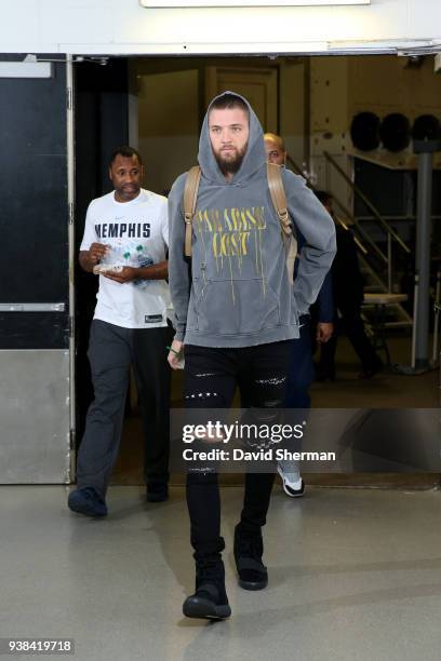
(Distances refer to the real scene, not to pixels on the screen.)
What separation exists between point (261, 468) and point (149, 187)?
8.63 meters

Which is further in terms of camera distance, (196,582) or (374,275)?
(374,275)

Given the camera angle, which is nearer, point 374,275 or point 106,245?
point 106,245

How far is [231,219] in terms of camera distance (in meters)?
3.98

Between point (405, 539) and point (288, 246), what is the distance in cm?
169

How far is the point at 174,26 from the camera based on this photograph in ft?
19.1

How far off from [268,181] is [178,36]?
208 cm

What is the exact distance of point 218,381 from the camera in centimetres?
405

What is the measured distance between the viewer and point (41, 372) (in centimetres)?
602

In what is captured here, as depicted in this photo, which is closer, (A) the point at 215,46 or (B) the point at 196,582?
(B) the point at 196,582

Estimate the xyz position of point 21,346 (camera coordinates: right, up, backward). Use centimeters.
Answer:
(-106, -8, -599)

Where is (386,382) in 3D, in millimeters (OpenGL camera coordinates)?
(1556, -492, -10578)

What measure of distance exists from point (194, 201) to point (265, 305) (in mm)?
448

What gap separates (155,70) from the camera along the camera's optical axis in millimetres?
8969

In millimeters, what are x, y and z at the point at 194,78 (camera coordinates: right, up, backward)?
(-346, 3295, -14727)

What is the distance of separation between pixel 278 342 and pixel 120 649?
1212 mm

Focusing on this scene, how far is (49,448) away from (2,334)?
66 cm

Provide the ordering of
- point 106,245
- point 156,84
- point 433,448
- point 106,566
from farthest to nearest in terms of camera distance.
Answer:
point 156,84
point 433,448
point 106,245
point 106,566

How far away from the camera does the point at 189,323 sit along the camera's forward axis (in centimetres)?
407

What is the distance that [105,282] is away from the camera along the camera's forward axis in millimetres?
5531

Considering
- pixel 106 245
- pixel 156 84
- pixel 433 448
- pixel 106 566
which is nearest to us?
pixel 106 566

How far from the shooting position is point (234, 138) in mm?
3986

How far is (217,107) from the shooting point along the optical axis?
398 centimetres
